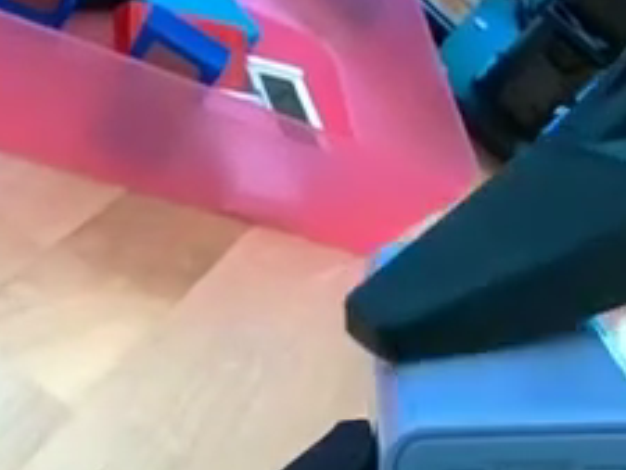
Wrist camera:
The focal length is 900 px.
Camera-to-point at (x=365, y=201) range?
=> It's about 41.5 centimeters away.
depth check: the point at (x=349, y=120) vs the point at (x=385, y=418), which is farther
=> The point at (x=349, y=120) is farther.
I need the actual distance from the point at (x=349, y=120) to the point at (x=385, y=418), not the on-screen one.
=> I get 44.5 centimeters.
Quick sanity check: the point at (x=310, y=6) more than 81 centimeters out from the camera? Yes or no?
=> No
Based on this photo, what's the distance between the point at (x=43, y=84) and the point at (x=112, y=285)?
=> 7.7 centimeters or so.
